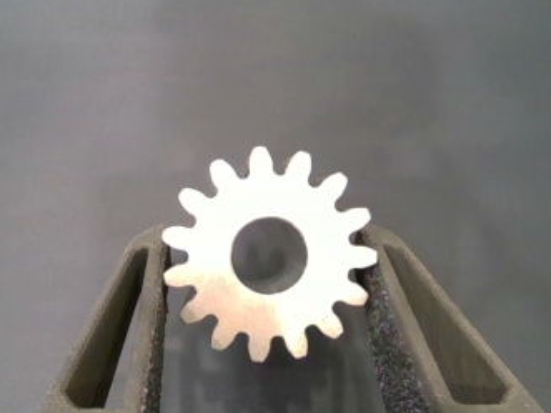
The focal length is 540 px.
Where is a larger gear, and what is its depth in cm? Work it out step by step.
Position in the image: (263, 197)
Endpoints: (266, 148), (274, 336)
Apparent size = sqrt((274 - 266)**2 + (336 - 148)**2) = 188 px
Physical size ~ 3.6 cm
Distance = focal length * physical size / apparent size = 540 * 3.6 / 188 = 10.3 cm
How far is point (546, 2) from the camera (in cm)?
16.0
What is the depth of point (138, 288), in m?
0.103
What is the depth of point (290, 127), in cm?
16.3
